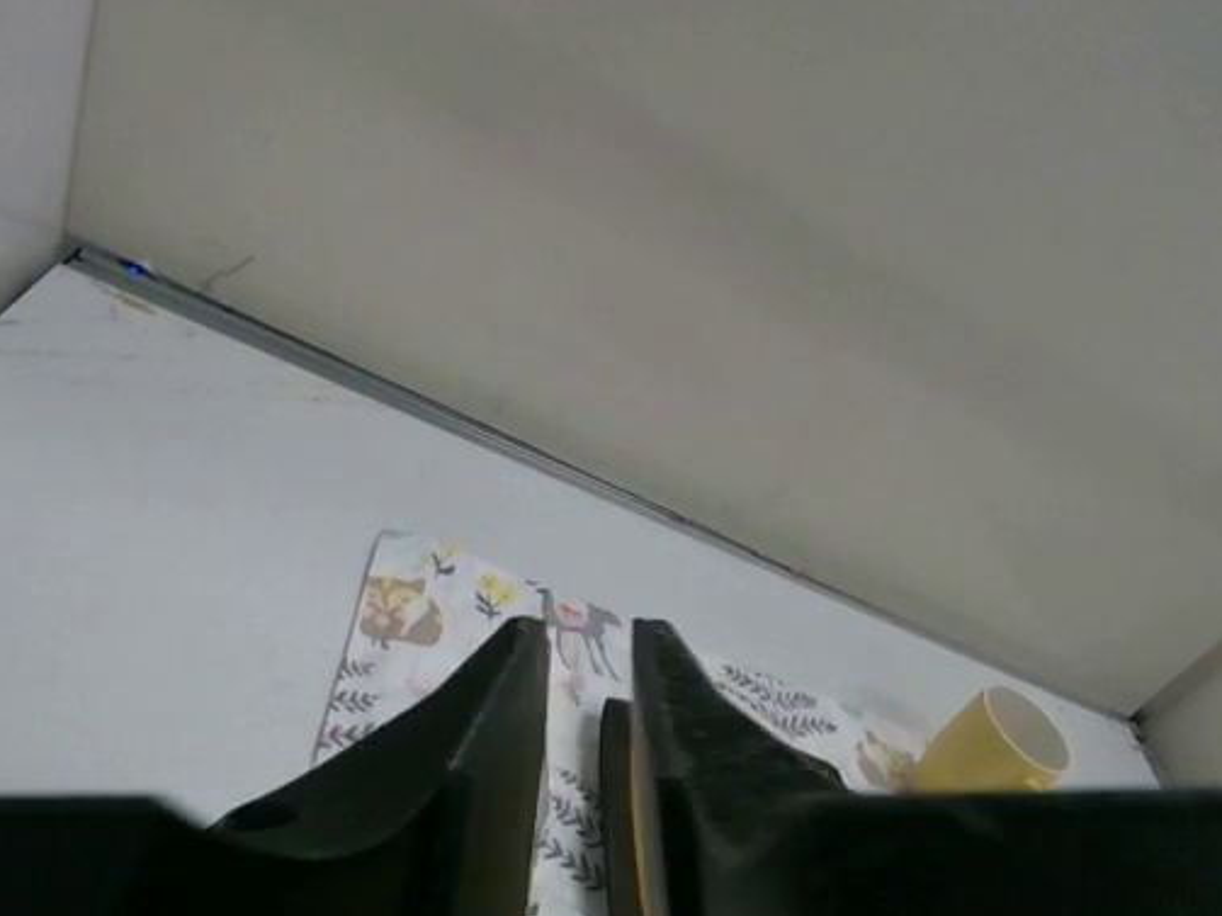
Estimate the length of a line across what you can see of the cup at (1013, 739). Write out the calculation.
Physical span ≈ 9.5 cm
Edges: (934, 739), (1065, 739)
Apparent span = 1065 - 934 = 131 px
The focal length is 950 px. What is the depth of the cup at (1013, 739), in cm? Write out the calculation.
Depth = focal length · physical span / apparent span = 950 · 9.5 / 131 = 68.9 cm
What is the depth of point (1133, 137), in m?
0.681
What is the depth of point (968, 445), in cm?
84.5
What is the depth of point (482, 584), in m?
0.662
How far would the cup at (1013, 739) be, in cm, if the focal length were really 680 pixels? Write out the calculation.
Depth = focal length · physical span / apparent span = 680 · 9.5 / 131 = 49.3 cm
